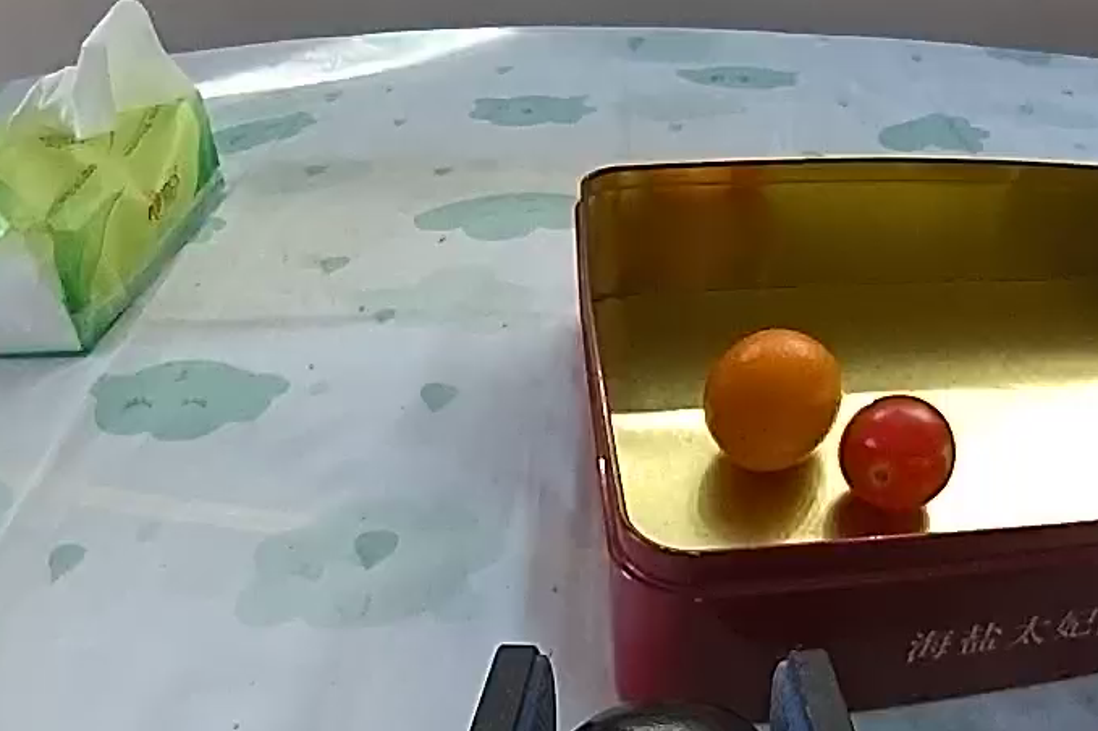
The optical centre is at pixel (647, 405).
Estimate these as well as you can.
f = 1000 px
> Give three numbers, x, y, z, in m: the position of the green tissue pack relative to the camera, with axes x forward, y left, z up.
(0.302, 0.210, 0.074)
